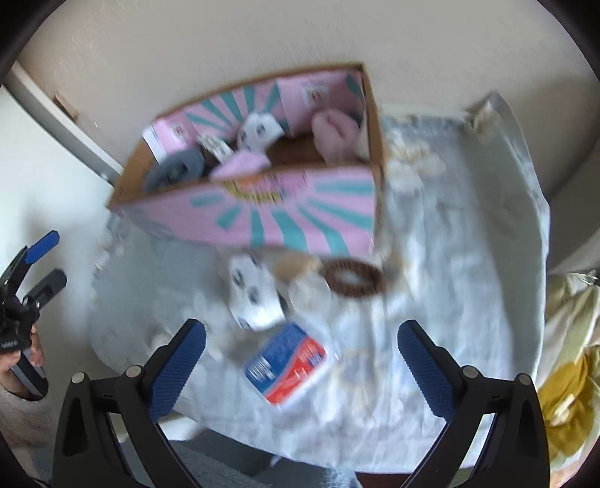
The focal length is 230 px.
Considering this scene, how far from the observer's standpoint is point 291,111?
25.1 cm

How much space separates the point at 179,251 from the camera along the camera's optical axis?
0.27 meters

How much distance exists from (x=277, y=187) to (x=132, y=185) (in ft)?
0.79

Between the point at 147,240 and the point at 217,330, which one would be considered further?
the point at 147,240

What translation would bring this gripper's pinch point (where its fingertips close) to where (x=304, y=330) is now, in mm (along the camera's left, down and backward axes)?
(-2, 24, -46)

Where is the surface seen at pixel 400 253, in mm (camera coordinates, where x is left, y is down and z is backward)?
(-90, 0, -194)

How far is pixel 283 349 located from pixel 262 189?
12.2 cm

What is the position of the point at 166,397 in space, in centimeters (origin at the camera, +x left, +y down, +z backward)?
(4.9, 5.3, -6.2)

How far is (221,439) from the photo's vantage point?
0.16 meters

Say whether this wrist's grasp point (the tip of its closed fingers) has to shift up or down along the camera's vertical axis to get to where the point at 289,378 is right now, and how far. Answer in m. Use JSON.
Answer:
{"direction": "down", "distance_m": 0.061}

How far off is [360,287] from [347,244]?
41 mm

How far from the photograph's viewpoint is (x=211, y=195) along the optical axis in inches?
6.77

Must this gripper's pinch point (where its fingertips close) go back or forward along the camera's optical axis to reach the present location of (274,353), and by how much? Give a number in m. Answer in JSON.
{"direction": "forward", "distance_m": 0.041}

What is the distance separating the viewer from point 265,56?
7.92 inches

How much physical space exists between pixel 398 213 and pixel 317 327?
0.13 m

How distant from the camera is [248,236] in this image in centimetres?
22.8

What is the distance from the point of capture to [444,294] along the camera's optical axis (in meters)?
0.17

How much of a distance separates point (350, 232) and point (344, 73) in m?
0.18

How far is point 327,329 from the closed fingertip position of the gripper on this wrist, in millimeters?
63

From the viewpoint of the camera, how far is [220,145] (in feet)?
0.88

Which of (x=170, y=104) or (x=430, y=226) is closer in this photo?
(x=430, y=226)

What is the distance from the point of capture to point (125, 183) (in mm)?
239

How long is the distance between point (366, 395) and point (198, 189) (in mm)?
212

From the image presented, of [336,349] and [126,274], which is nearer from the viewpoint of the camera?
[336,349]

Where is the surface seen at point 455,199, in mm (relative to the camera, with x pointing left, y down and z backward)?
(-169, -59, -205)
